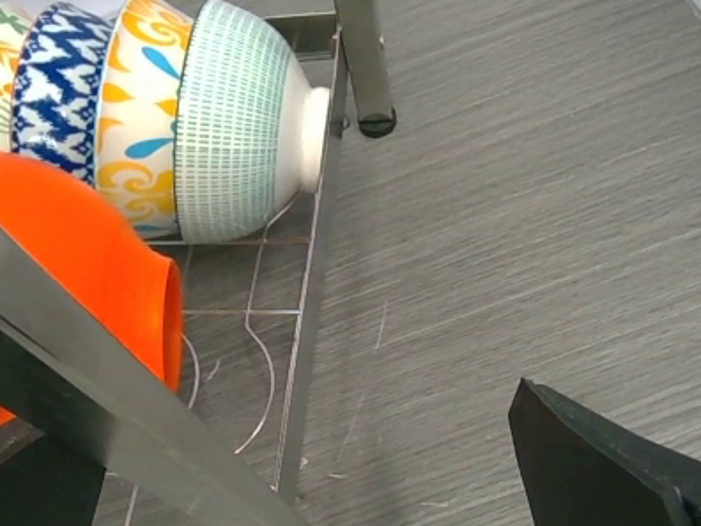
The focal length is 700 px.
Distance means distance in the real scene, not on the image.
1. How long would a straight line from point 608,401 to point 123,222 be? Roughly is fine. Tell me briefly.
0.23 m or so.
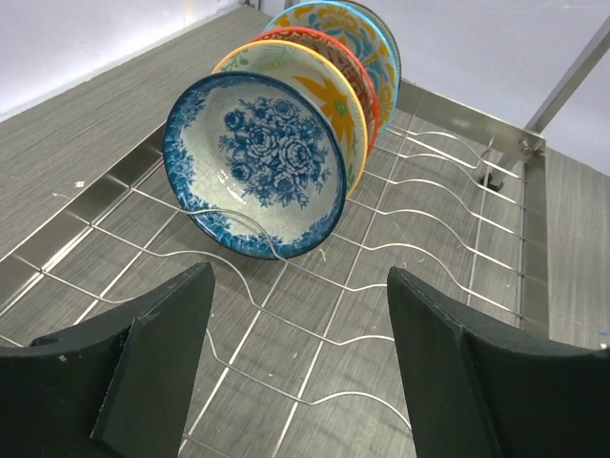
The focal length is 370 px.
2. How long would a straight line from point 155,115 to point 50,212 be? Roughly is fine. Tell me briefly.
0.14 m or so.
